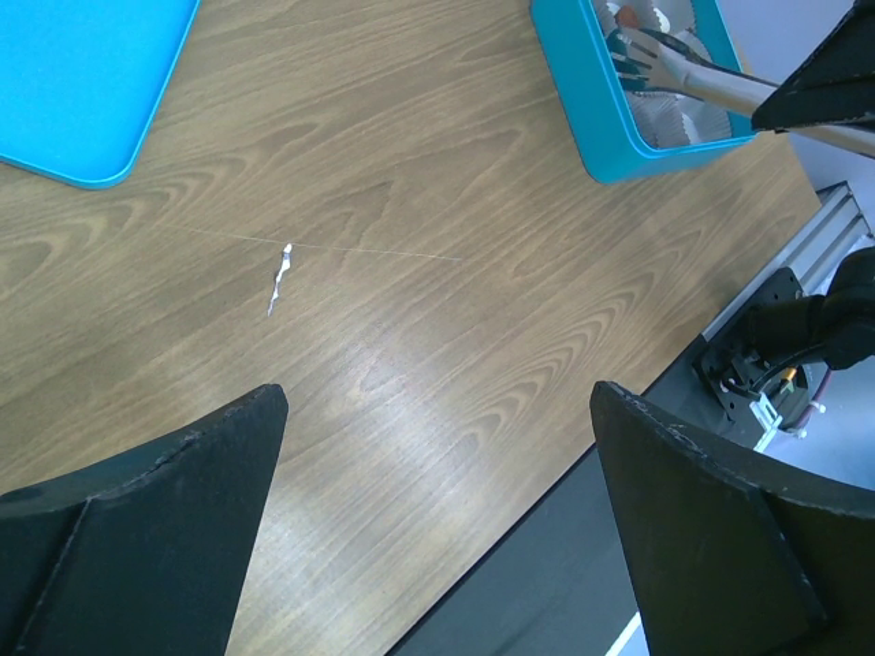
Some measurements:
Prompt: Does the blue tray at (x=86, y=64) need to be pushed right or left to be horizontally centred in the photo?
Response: right

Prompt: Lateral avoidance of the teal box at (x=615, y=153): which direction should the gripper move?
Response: left

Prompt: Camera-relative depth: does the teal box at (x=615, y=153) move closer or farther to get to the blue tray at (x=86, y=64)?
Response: closer

